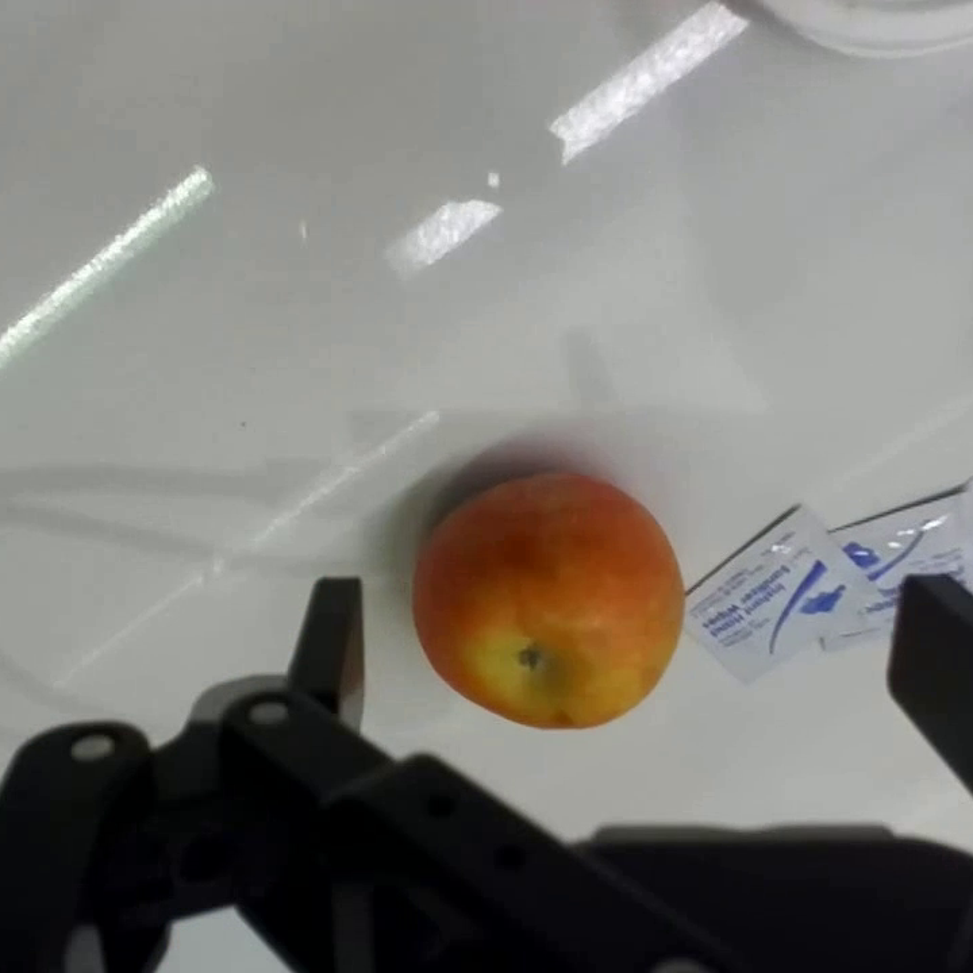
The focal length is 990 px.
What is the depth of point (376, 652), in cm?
33.1
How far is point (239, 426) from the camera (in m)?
0.285
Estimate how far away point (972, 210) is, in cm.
28.1
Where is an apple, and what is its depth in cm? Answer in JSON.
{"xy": [546, 603], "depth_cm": 25.8}
